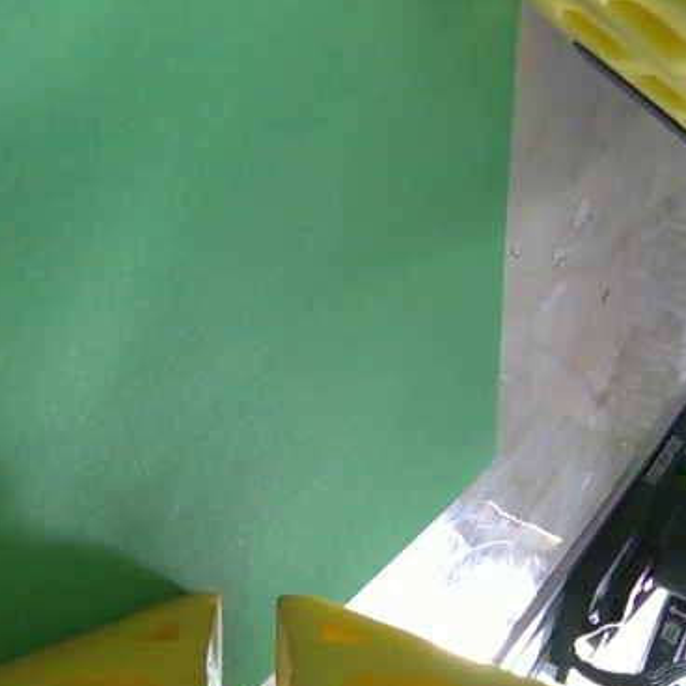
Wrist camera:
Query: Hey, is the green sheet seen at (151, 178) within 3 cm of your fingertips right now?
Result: No
